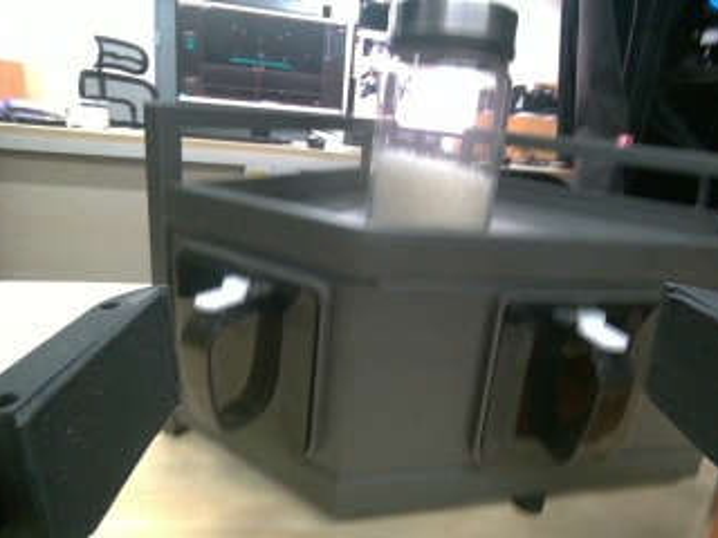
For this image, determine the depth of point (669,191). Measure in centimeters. 144.6 centimeters
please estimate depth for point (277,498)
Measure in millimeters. 194 millimeters
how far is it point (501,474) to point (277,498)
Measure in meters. 0.089 meters
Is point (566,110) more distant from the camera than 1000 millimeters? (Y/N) Y
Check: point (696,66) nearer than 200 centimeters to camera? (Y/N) Y
